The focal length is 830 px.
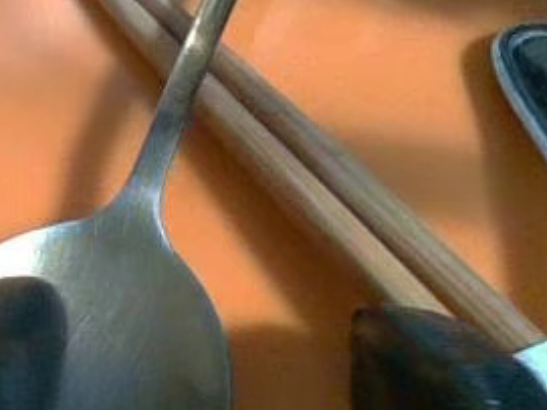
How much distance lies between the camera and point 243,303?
0.373 ft

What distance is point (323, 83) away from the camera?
0.145 metres

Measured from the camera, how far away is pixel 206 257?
117 mm

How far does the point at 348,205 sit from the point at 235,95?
0.090ft

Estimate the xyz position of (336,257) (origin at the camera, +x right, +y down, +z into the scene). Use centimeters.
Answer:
(0.8, 0.7, 11.6)

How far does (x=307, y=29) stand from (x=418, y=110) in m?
0.025

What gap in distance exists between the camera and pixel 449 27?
6.19 inches

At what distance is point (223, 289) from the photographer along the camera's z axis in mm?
114

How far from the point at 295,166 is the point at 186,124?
0.019 m

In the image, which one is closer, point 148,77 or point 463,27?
point 148,77

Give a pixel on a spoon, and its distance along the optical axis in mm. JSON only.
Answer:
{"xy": [107, 374], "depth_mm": 104}

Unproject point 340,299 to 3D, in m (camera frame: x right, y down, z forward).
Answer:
(0.009, 0.013, 0.116)

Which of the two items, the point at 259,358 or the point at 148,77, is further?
the point at 148,77

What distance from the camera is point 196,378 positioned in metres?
0.106

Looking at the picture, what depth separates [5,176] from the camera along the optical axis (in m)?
0.121

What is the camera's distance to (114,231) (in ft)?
0.385

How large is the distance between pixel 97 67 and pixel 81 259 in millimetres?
39

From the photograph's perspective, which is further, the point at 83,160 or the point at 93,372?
the point at 83,160
